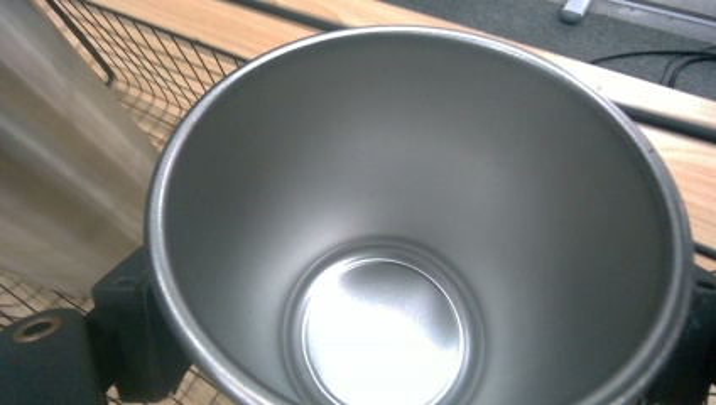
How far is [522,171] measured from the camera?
0.10 m

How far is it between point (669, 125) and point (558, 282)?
0.21 meters

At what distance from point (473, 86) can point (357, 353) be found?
8.8 centimetres

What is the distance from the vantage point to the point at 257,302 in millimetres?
101

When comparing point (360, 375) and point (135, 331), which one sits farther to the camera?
point (360, 375)

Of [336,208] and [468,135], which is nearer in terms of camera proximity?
[468,135]

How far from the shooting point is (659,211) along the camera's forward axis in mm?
69

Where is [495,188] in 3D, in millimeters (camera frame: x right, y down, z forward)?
(40, -4, 105)

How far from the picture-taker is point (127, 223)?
17.3 cm

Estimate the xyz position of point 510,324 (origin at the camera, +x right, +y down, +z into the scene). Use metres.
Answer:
(0.043, 0.034, 0.102)

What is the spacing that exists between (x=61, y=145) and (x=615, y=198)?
0.17m

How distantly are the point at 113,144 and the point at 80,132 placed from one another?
17 millimetres

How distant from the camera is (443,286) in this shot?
0.13 meters

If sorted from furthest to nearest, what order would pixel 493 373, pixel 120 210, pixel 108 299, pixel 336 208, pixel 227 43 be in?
pixel 227 43 > pixel 120 210 > pixel 336 208 > pixel 493 373 > pixel 108 299

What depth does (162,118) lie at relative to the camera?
0.835ft

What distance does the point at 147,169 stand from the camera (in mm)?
176

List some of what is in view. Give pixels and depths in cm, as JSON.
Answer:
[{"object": "open steel cup", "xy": [406, 220], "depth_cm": 13.3}]

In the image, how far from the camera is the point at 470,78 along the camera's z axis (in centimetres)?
9.3
